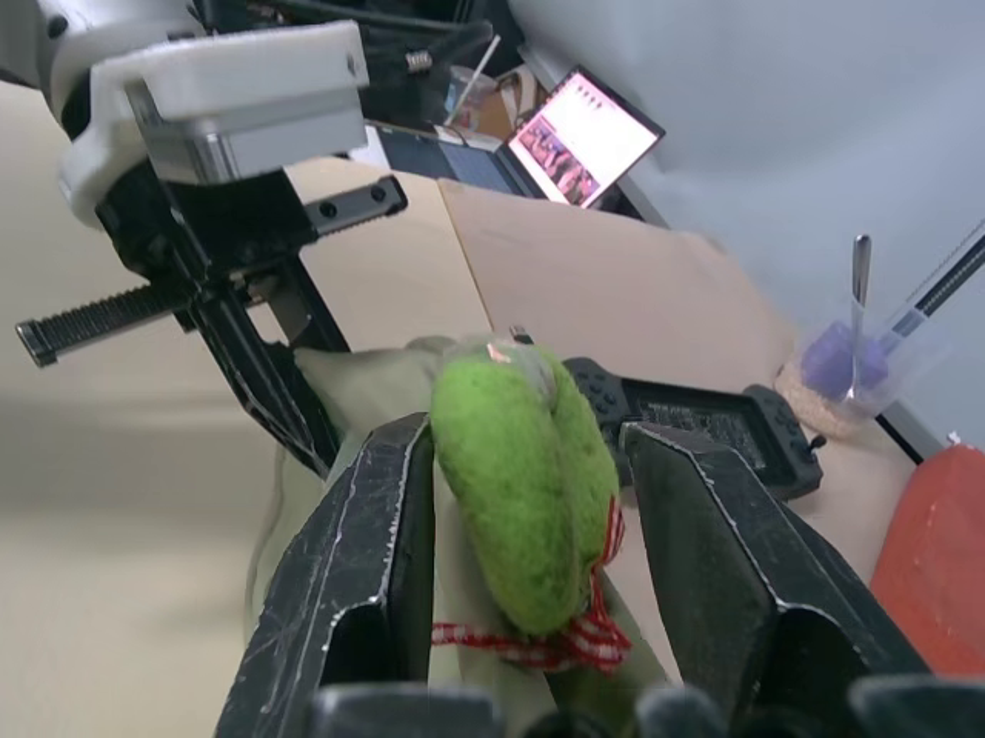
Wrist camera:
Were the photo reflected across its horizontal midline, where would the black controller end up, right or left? right
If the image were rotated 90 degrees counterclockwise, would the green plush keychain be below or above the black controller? below
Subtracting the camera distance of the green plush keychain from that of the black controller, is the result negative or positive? positive
